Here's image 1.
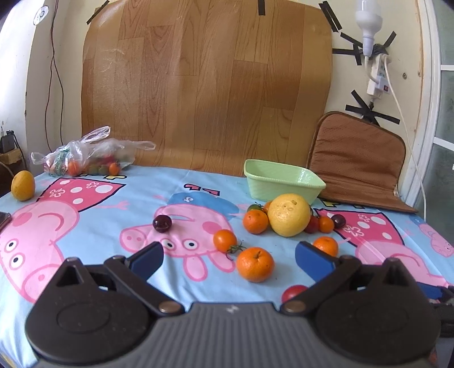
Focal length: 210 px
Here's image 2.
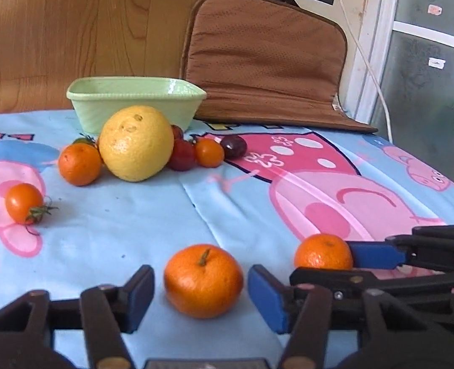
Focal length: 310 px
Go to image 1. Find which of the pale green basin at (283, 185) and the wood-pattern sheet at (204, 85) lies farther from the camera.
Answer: The wood-pattern sheet.
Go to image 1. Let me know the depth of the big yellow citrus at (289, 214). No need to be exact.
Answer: 11 in.
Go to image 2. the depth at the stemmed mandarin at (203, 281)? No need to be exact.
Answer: 5 in.
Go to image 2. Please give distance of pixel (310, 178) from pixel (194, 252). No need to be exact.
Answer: 8 in.
